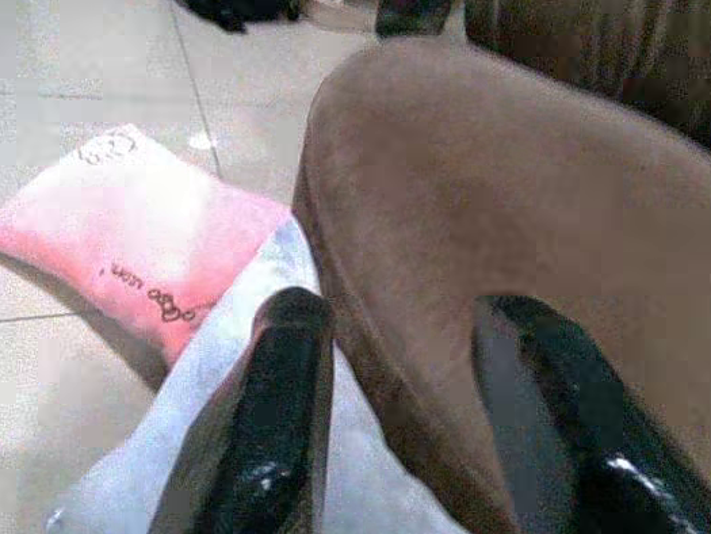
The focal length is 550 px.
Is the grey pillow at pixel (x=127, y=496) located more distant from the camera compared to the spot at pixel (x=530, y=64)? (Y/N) N
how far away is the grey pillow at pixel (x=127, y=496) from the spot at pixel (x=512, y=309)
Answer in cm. 33.8 cm
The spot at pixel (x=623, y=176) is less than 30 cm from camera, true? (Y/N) N
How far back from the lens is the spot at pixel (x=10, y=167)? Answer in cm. 83.2 cm
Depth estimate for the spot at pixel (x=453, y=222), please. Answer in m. 0.364 m
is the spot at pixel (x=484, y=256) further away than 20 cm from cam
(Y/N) Y
